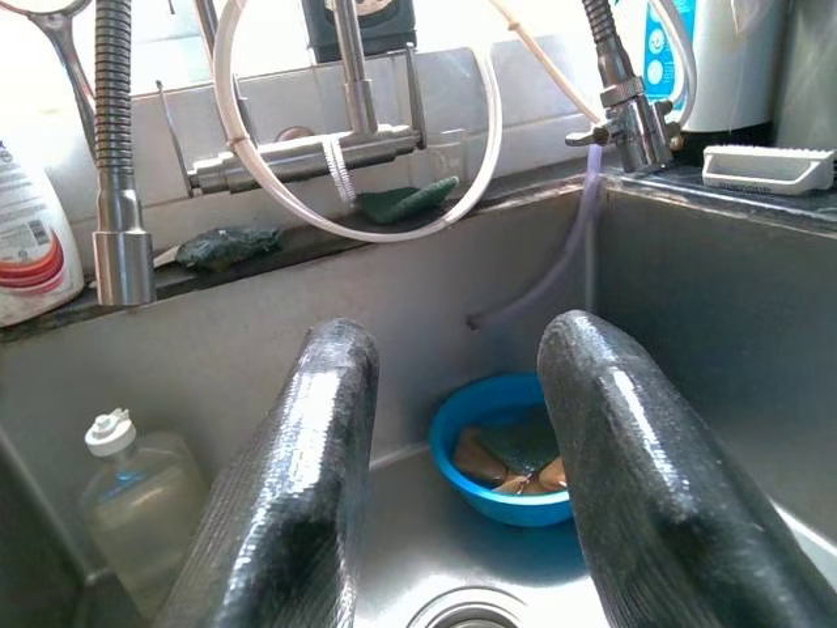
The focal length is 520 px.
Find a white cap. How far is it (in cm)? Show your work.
Location: (111, 432)
Endpoints: (101, 415), (117, 452)
Apparent span = √((117 − 101)² + (452 − 415)²) = 40 px
Physical span ≈ 2.6 cm
Depth = focal length × physical span / apparent span = 520 × 2.6 / 40 = 33.8 cm
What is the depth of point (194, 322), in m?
0.381
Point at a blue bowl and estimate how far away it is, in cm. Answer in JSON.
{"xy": [495, 399], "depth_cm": 48.3}
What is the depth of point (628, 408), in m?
0.067
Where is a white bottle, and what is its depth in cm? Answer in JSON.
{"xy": [144, 500], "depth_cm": 33.9}
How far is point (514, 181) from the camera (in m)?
0.480
